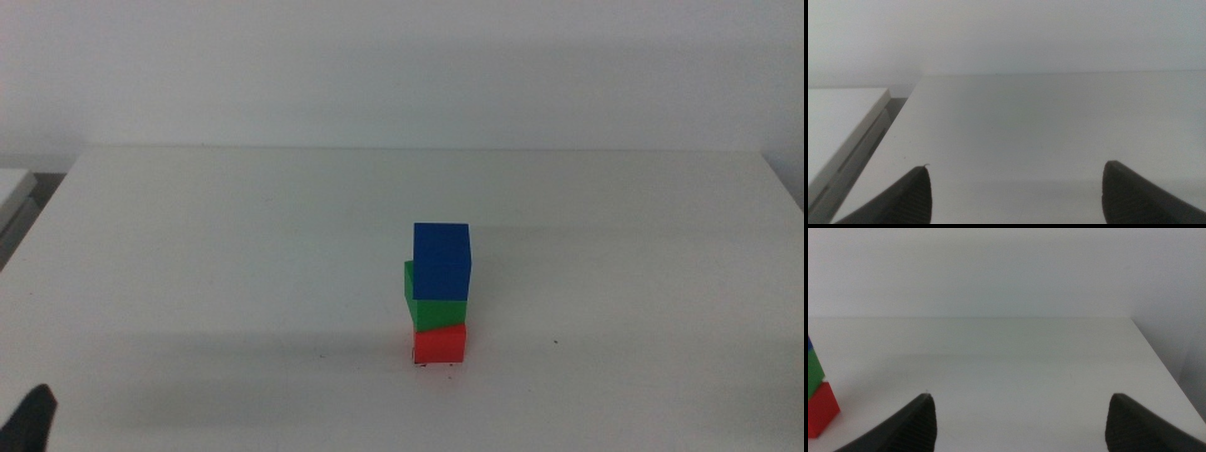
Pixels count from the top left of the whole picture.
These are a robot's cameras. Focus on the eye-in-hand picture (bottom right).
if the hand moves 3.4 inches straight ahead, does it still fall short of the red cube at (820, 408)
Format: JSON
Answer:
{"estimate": true}
